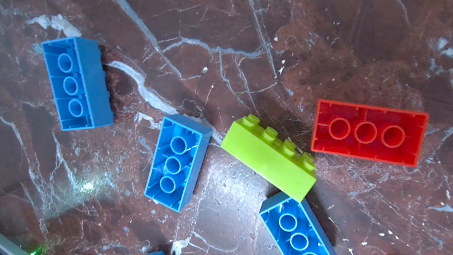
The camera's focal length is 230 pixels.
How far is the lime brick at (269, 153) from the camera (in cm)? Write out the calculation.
True span: about 6.4 cm
Endpoints: (230, 126), (313, 184)
Apparent span = sqrt((313 - 230)^2 + (184 - 126)^2) = 101 px
Depth = focal length * true span / apparent span = 230 * 6.4 / 101 = 14.6 cm
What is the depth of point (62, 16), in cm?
18.9
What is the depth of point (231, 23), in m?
0.17
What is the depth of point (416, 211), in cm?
16.7
